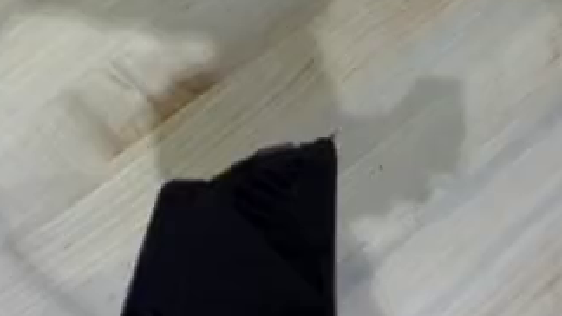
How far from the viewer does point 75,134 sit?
14.77 inches

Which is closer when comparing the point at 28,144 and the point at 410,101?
the point at 28,144

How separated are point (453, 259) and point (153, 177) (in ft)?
0.667

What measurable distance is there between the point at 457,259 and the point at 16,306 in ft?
0.894

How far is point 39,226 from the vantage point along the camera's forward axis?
1.246ft

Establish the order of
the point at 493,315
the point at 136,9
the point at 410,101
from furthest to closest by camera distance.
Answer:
1. the point at 493,315
2. the point at 410,101
3. the point at 136,9

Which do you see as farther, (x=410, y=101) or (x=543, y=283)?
(x=543, y=283)

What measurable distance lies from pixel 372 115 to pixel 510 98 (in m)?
0.099

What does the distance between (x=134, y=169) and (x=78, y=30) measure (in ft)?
0.281

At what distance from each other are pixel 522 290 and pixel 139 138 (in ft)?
0.910

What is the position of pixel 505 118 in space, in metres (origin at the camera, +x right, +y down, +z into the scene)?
(0.152, -0.026, 0.415)

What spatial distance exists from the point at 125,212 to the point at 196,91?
83 millimetres

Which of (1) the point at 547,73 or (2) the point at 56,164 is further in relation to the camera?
(1) the point at 547,73

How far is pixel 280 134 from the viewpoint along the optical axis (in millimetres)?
393

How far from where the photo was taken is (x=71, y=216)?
38.2 centimetres

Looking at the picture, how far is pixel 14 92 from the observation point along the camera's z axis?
1.204ft

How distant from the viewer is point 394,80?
15.74 inches

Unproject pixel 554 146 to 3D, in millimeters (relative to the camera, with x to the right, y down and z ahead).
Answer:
(189, -7, 423)

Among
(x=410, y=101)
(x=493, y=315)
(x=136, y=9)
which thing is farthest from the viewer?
(x=493, y=315)

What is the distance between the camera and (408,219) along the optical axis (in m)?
0.414

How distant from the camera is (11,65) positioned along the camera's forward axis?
0.365 metres

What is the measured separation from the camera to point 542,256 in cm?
43.4

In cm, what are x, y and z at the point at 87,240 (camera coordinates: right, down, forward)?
(-11.2, 4.7, 38.5)
